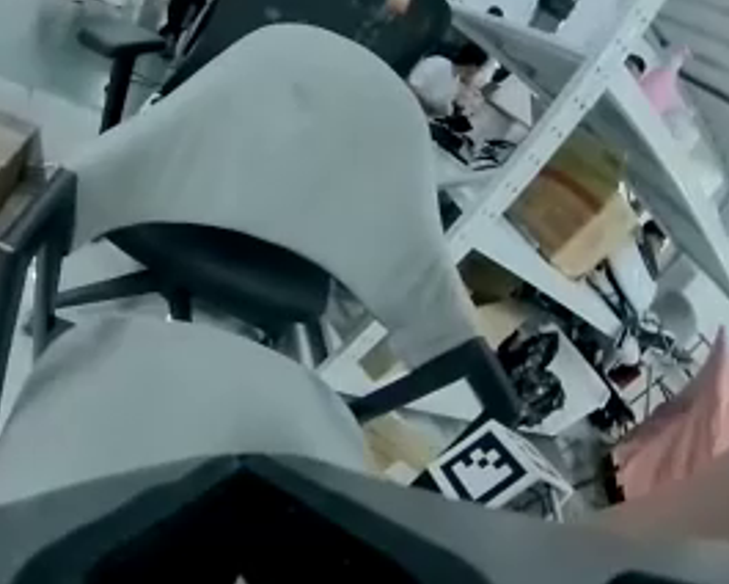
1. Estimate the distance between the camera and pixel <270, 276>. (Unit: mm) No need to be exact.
666 mm
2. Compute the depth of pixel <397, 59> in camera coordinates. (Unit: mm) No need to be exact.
901 mm
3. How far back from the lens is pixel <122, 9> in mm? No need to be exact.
1820 mm
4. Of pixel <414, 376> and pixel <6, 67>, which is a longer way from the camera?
Pixel <6, 67>
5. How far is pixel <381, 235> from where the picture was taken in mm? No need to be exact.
526 mm
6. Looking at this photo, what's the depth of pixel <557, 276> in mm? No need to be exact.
970 mm
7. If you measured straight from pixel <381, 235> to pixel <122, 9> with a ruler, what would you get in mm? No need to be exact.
2465 mm
